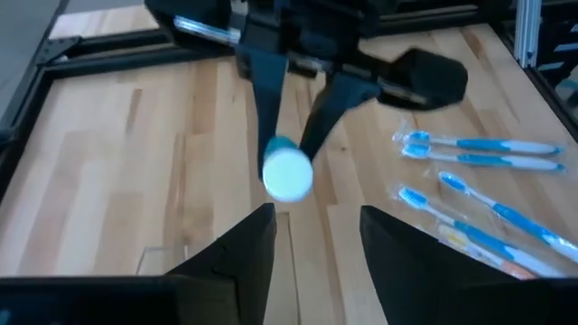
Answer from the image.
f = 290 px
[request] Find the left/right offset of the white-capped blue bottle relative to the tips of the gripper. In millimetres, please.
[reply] Left 12 mm.
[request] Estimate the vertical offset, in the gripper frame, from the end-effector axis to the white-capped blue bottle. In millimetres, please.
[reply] Up 10 mm.
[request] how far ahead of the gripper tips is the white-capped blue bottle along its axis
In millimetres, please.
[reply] Roughly 27 mm.
